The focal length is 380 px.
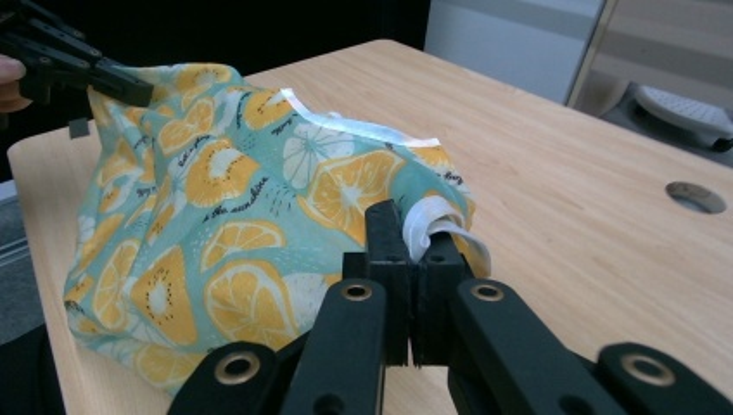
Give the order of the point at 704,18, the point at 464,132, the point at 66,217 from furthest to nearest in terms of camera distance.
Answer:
the point at 704,18 > the point at 464,132 > the point at 66,217

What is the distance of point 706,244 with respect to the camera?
0.322 meters

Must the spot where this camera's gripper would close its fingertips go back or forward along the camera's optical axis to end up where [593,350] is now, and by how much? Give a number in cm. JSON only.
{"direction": "forward", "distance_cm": 13.7}

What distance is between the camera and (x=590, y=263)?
30.4 cm

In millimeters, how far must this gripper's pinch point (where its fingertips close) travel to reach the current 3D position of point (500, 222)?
255

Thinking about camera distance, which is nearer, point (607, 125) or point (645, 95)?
point (607, 125)

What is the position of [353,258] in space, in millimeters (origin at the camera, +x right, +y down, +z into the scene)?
(-3, 13, 94)

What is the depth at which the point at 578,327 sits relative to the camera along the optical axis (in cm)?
26.1

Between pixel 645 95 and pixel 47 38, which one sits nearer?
pixel 47 38

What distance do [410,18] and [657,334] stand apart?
5.149ft

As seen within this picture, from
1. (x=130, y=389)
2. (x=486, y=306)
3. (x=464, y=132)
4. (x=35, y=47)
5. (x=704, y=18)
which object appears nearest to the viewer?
(x=486, y=306)

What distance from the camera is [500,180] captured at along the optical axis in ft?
1.271

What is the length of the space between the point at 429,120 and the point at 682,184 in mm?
278

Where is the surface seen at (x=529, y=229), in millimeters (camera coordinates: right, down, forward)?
(146, 20, 335)

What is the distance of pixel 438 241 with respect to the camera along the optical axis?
0.090 m

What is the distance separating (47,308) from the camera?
269 millimetres

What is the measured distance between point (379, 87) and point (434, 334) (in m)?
0.518

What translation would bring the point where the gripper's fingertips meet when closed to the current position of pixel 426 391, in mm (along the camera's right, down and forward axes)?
(28, 108, 119)

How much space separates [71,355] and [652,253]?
0.442 metres

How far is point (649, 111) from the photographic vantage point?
1624mm

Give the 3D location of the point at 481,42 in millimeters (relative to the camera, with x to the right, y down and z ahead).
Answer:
(470, -670, 1522)

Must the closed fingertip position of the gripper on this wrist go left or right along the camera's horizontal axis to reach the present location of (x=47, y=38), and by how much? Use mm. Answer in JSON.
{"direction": "left", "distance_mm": 244}

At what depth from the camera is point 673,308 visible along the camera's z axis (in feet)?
0.896

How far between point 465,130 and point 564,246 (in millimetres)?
198

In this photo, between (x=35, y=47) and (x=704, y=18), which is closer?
(x=35, y=47)

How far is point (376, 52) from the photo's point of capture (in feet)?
2.183

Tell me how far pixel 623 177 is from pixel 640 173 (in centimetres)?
2.3
